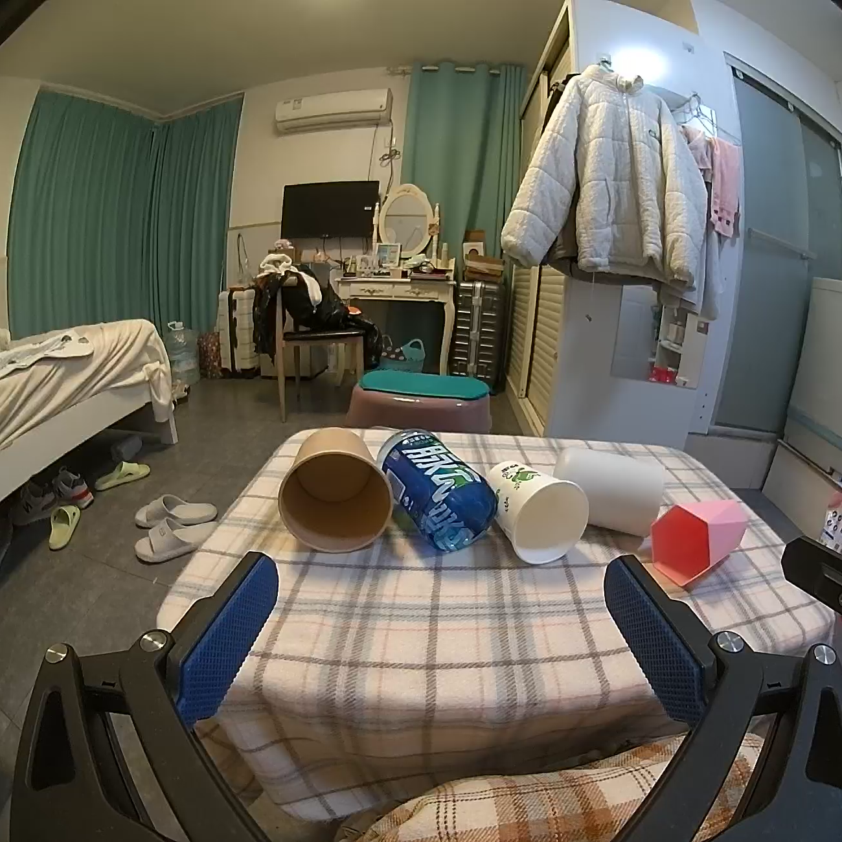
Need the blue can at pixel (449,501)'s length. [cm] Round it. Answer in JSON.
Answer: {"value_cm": 12}
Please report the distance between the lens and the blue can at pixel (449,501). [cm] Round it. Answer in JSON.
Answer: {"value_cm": 29}
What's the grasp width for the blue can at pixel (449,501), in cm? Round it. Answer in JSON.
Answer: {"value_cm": 6}
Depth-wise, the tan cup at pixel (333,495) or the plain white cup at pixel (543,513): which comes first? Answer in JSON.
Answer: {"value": "plain white cup"}
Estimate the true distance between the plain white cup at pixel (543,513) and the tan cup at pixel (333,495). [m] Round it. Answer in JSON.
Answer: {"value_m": 0.19}
